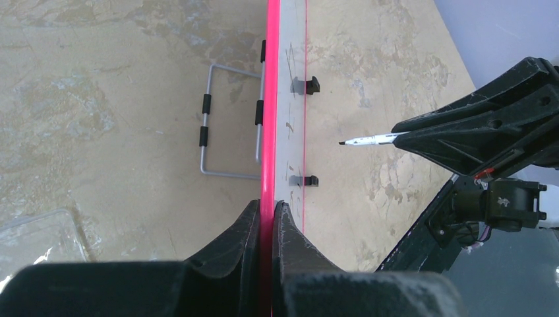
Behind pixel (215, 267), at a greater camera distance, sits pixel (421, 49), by 21.5 in.
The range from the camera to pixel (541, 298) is 27.7 in.
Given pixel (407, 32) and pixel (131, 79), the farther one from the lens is pixel (407, 32).
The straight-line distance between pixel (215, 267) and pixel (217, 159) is 12.8 in.
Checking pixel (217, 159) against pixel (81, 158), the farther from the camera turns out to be pixel (217, 159).
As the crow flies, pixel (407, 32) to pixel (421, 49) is 2.0 in.
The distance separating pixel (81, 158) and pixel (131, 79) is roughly 4.3 in.
